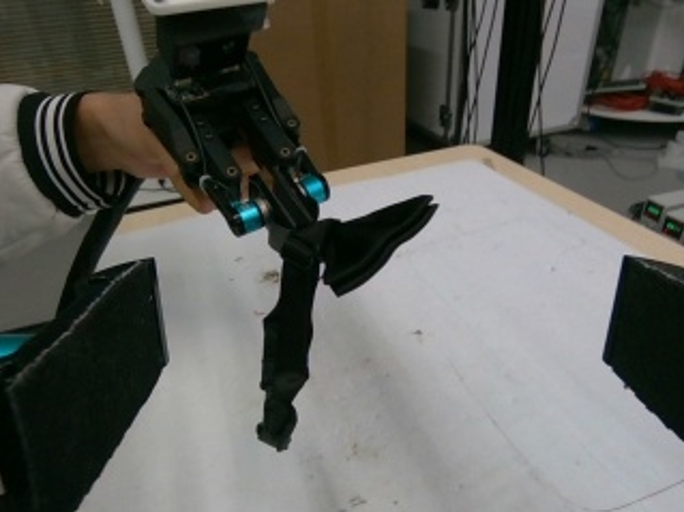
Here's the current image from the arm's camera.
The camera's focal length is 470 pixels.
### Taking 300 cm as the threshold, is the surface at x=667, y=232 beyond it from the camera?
no

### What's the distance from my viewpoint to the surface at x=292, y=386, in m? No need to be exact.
0.18 m

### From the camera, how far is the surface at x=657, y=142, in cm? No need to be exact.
247 cm

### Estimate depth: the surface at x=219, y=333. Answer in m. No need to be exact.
0.39 m

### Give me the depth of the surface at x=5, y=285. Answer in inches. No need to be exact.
71 in

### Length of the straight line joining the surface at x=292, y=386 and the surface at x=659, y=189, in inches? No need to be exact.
92 in

